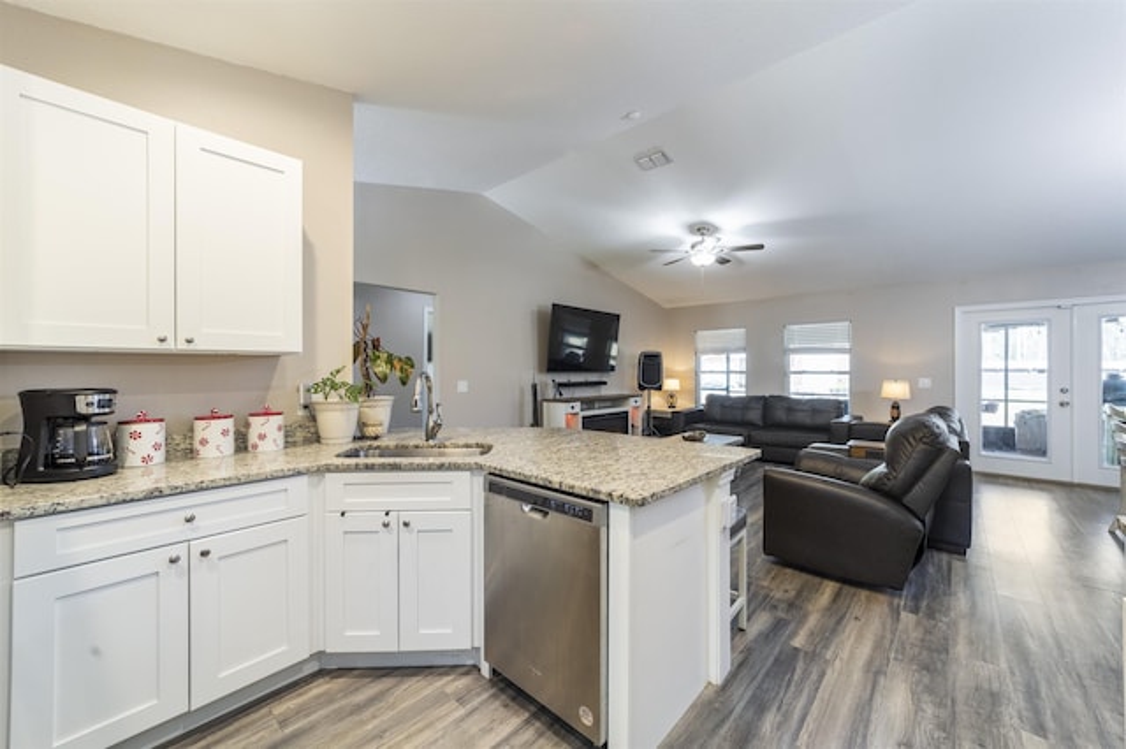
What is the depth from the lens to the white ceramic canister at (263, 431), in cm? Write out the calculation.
Edge pixels: (265, 404), (265, 452)
Physical size across the view ≈ 21.8 cm
Apparent size = 452 - 404 = 48 px
Focal length ≈ 470 px
Depth = focal length · physical size / apparent size = 470 · 21.8 / 48 = 213.5 cm
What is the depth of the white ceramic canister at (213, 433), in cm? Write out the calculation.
Edge pixels: (213, 408), (213, 458)
Physical size across the view ≈ 21.2 cm
Apparent size = 458 - 408 = 50 px
Depth = focal length · physical size / apparent size = 470 · 21.2 / 50 = 199.3 cm
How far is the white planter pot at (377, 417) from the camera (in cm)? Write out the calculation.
Edge pixels: (375, 395), (375, 439)
Physical size across the view ≈ 23.2 cm
Apparent size = 439 - 395 = 44 px
Depth = focal length · physical size / apparent size = 470 · 23.2 / 44 = 247.8 cm
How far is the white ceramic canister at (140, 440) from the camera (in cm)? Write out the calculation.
Edge pixels: (142, 411), (142, 467)
Physical size across the view ≈ 21.5 cm
Apparent size = 467 - 411 = 56 px
Depth = focal length · physical size / apparent size = 470 · 21.5 / 56 = 180.4 cm
